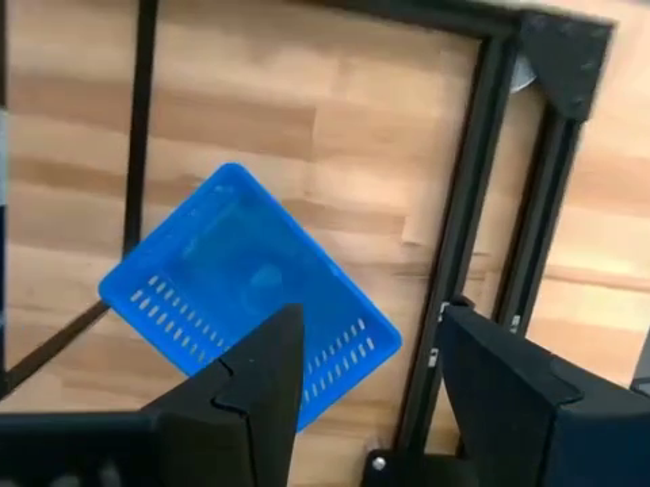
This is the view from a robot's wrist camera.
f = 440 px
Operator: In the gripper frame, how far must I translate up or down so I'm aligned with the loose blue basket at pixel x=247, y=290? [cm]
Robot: Down: 8.9 cm
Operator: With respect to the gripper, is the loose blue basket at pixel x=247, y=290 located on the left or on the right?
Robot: Left
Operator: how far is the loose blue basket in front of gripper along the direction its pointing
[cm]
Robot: 19.7 cm
